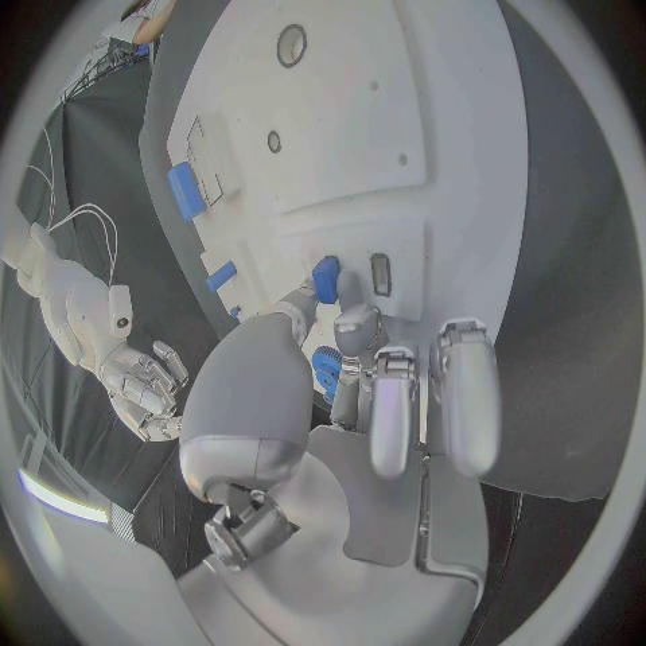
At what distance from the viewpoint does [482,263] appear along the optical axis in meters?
0.075

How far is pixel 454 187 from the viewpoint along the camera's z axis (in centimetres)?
6.7

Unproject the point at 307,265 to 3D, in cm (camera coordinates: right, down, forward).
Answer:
(-1.5, -3.8, 14.6)

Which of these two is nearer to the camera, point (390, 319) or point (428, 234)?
point (428, 234)

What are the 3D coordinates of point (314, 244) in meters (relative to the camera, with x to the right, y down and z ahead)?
(-0.009, -0.047, 0.131)

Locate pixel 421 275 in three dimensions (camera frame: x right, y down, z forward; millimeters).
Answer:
(54, -23, 96)

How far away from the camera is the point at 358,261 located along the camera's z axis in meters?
0.117

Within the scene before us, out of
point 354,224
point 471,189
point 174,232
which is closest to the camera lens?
point 471,189

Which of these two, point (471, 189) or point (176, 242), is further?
point (176, 242)

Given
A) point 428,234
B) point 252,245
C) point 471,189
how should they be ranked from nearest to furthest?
point 471,189, point 428,234, point 252,245

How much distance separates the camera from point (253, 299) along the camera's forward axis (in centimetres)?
22.4

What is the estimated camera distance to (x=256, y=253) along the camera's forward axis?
0.183 m

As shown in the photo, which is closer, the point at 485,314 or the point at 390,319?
the point at 485,314

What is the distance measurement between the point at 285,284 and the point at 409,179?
0.445ft

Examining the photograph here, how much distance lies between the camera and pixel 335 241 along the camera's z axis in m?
0.119

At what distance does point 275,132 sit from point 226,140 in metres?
0.073

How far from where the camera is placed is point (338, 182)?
93 mm

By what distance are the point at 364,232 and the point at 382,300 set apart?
0.128 feet

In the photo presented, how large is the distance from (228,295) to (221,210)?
118mm

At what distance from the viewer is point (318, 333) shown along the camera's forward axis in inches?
7.98

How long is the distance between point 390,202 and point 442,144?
1.46 inches

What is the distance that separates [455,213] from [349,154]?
5.9cm

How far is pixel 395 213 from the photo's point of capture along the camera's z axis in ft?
0.296
